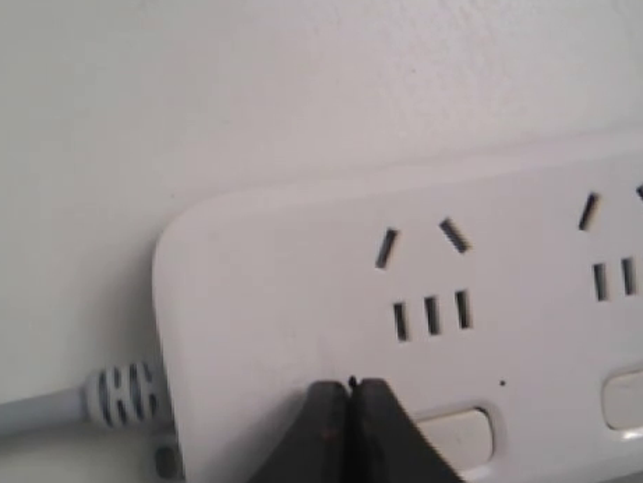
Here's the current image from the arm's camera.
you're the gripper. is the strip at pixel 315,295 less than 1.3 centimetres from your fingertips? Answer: no
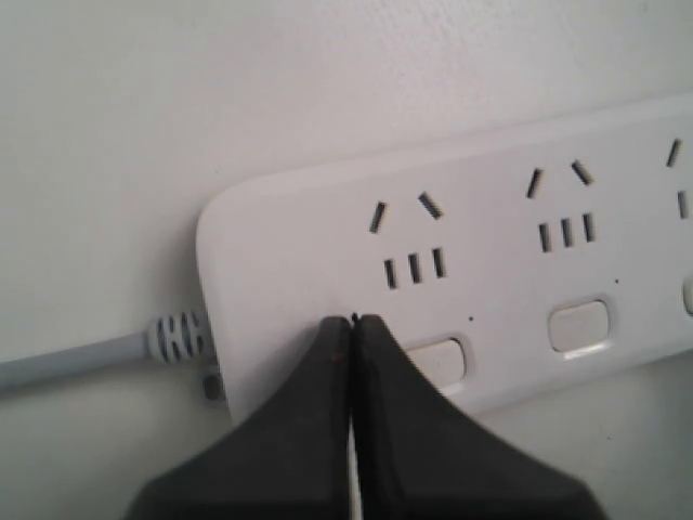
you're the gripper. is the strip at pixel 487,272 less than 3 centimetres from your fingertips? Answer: no
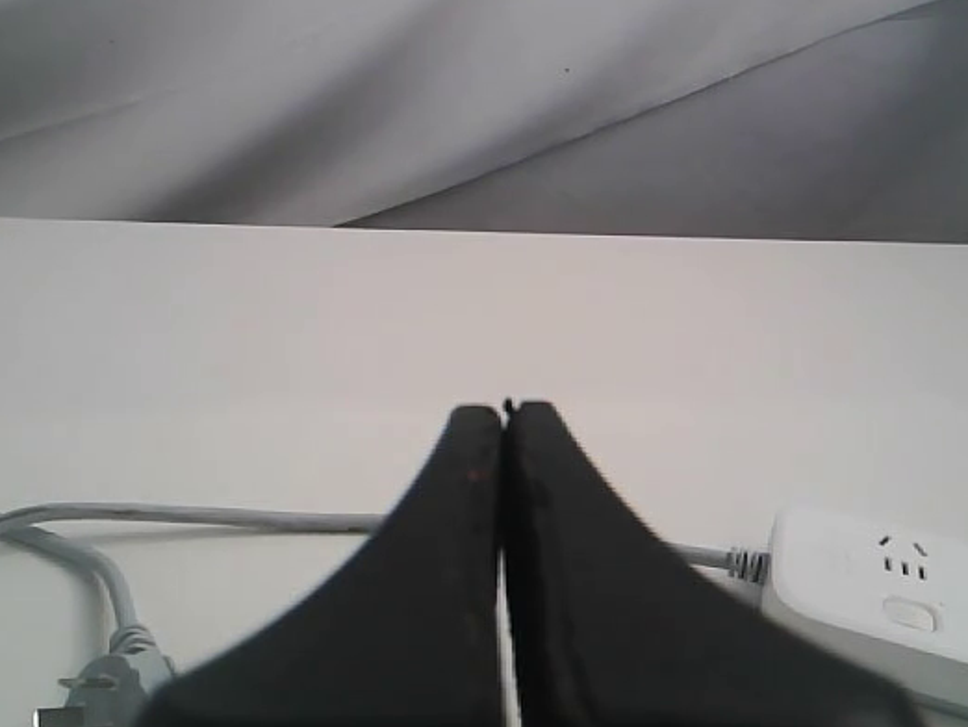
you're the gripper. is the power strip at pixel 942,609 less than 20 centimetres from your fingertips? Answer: no
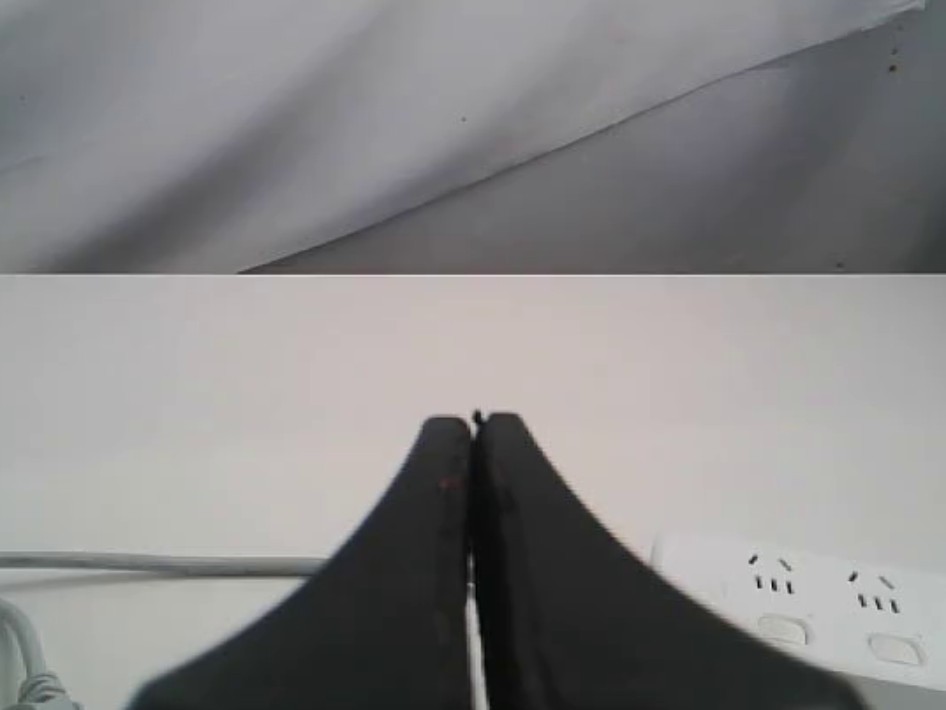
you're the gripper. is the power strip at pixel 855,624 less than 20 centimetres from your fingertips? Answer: no
